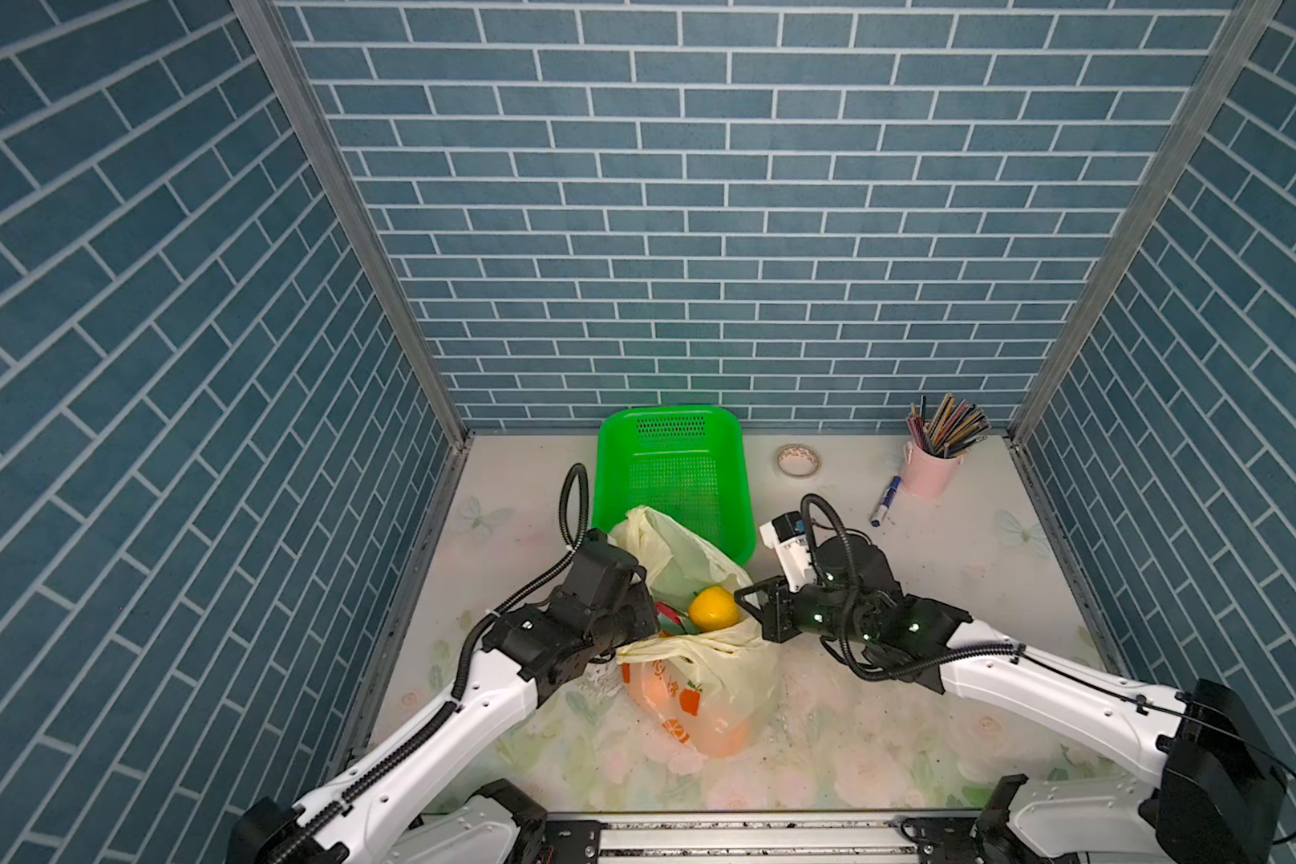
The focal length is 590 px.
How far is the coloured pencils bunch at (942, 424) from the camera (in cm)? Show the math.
Edge pixels: (918, 448), (965, 400)
Real size ≈ 12.0 cm
Apparent size = √((965 − 918)² + (448 − 400)²) = 67 px
Depth = focal length × real size / apparent size = 590 × 12.0 / 67 = 105.7 cm
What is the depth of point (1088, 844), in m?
0.566
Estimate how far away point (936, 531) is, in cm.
109.0
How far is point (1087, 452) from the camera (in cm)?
105.6
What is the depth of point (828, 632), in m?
0.667
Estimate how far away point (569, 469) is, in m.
0.680
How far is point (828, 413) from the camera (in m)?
1.236
